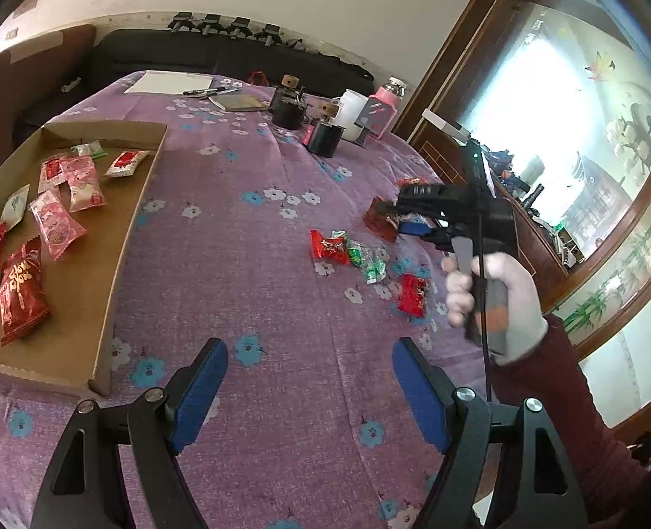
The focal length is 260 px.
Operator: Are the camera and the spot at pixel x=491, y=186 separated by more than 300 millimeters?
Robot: no
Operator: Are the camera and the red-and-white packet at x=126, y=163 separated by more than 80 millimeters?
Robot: yes
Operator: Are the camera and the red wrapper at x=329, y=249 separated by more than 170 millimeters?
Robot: yes
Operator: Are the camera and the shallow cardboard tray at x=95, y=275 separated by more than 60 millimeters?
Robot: yes
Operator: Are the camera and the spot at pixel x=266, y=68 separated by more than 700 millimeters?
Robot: yes
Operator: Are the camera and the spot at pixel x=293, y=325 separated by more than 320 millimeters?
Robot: no
